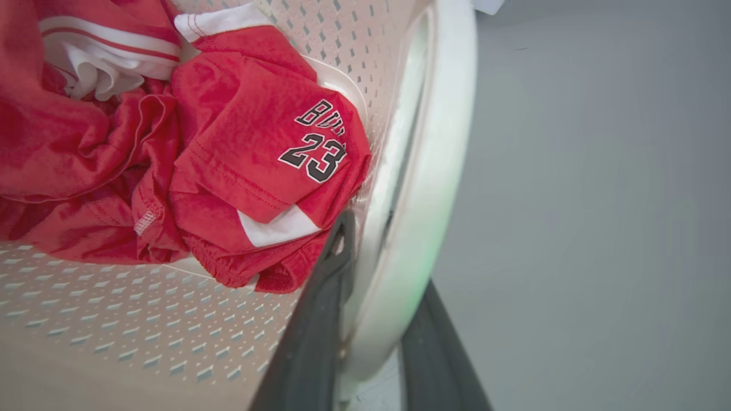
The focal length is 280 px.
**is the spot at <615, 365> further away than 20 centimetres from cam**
Yes

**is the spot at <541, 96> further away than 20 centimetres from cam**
Yes

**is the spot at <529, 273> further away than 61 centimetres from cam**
No

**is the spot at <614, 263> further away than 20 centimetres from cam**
Yes

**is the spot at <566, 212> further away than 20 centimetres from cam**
Yes

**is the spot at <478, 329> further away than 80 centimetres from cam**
No

